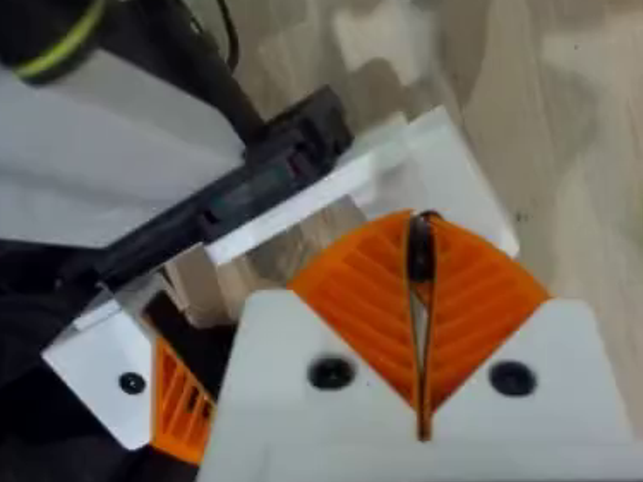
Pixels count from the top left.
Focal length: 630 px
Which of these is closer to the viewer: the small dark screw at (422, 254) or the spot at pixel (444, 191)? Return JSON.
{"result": "small dark screw at (422, 254)"}

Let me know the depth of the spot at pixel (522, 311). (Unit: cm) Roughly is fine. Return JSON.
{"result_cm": 14}

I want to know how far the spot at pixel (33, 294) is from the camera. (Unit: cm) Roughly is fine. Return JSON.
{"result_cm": 146}

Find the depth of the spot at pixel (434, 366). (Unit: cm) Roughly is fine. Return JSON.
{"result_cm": 13}

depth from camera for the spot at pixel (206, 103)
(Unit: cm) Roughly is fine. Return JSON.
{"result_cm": 19}

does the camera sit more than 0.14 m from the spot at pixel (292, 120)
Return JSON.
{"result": true}

